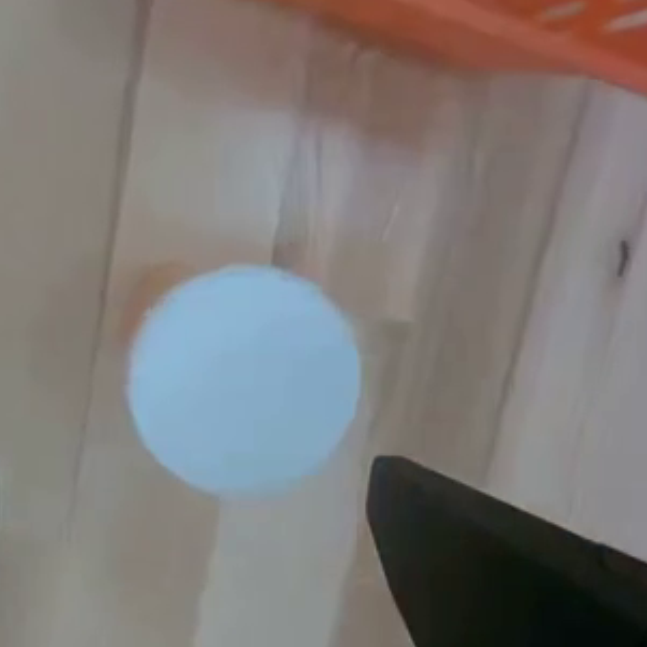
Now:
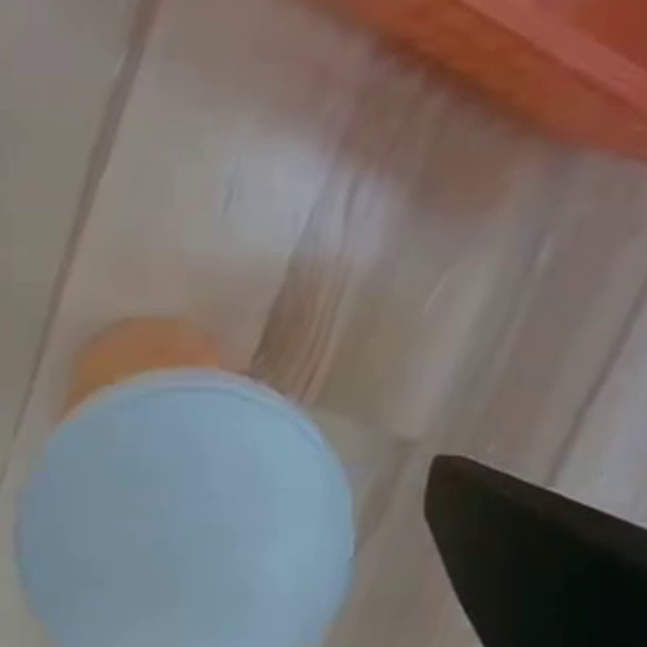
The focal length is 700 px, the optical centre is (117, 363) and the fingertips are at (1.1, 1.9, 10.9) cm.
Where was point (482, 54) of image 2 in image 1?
[389, 17]
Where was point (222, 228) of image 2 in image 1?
[226, 185]
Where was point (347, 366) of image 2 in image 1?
[340, 274]
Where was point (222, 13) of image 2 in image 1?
[196, 21]
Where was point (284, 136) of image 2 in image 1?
[261, 104]
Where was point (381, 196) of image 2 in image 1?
[341, 137]
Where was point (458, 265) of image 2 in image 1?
[412, 180]
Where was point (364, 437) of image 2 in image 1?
[364, 326]
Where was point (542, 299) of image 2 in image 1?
[483, 196]
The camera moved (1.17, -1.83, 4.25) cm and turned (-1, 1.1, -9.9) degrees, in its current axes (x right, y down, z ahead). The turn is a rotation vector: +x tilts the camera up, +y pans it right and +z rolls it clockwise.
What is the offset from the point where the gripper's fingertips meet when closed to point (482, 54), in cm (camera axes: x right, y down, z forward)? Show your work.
Same point in image 1: (389, 17)
Lens distortion: small
Corrected for the turn = (389, 17) rotated by (1, -1.1, 9.9) degrees = (432, 56)
Parallax in x = 432 − 482 = -50 px
Pixels from centre = 432 − 117 = 315 px
Depth = (focal length × move right − pixels from centre × move ahead) / parallax = (700 × 1.17 − 315 × 4.25) / (-50) = (819 − 1338.75) / (-50) = -519.75 / (-50) = 10.4 cm
Right of the camera = (x − centre x) × depth / focal length = (482 − 117) × 10.4 / 700 = 5.4 cm
Down from the camera = (y − centre y) × depth / focal length = (54 − 363) × 10.4 / 700 = -4.6 cm
From the fingertips = (right, down, depth) − fingertips = (5.4, -4.6, 10.4) − (1.1, 1.9, 10.9) = (4.3, -6.5, -0.5) cm
Between the fingers? no
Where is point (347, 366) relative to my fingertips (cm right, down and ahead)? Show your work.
Same point in image 1: (340, 274)
Lens distortion: small
Corrected for the turn = (340, 274) rotated by (1, -1.1, 9.9) degrees = (339, 301)
Parallax in y = 301 − 366 = -65 px
Pixels from centre = 301 − 363 = -62 px
Depth = (focal length × move down − pixels from centre × move ahead) / parallax = (700 × (-1.83) − (-62) × 4.25) / (-65) = (-1281 − (-263.5)) / (-65) = -1017.5 / (-65) = 15.7 cm
Right of the camera = (x − centre x) × depth / focal length = (347 − 117) × 15.7 / 700 = 5.2 cm
Down from the camera = (y − centre y) × depth / focal length = (366 − 363) × 15.7 / 700 = 0.1 cm
From the fingertips = (right, down, depth) − fingertips = (5.2, 0.1, 15.7) − (1.1, 1.9, 10.9) = (4.1, -1.8, 4.8) cm
Between the fingers? no
